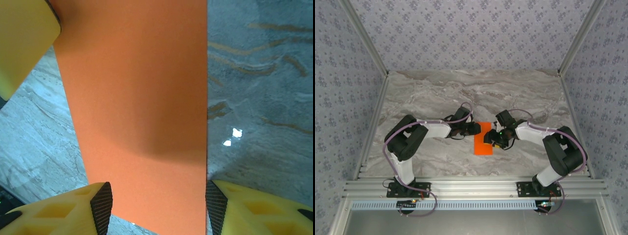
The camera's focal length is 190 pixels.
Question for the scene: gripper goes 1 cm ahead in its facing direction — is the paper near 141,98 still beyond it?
yes
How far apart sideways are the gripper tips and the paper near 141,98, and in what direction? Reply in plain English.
About 0.8 cm to the left.
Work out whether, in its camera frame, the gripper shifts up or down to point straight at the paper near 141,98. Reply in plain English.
It's up.
